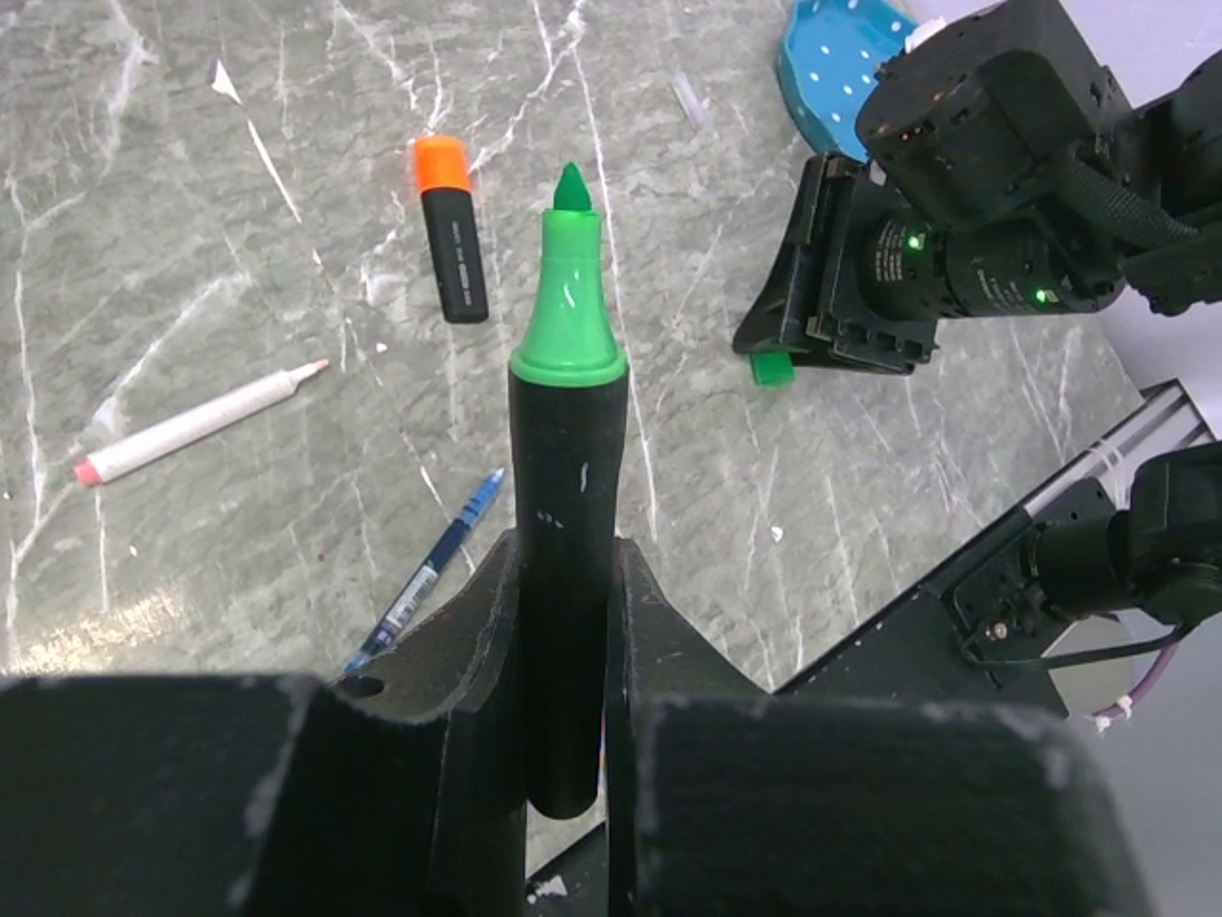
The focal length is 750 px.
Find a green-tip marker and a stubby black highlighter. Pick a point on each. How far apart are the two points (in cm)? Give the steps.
Green-tip marker: at (569, 363), depth ≈ 9.8 cm
Stubby black highlighter: at (443, 176), depth ≈ 40.0 cm
Offset in the image plane ≈ 16.4 cm
Depth offset = 40.0 - 9.8 = 30.2 cm
Straight-line distance = sqrt(offset in the image plane^2 + depth offset^2) = sqrt(16.4^2 + 30.2^2) = 34.4 cm
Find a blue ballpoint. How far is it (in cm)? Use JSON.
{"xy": [443, 549], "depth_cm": 35.1}
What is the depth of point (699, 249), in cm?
48.2
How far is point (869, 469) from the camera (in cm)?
48.7
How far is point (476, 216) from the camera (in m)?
0.42
